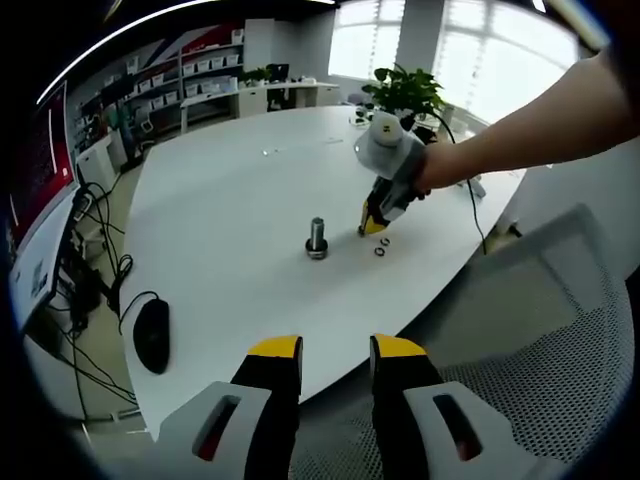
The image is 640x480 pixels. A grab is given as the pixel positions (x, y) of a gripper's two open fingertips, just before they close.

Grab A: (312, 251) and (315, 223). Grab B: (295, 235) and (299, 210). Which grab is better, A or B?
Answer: A

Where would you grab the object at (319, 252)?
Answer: [[302, 234], [331, 242]]

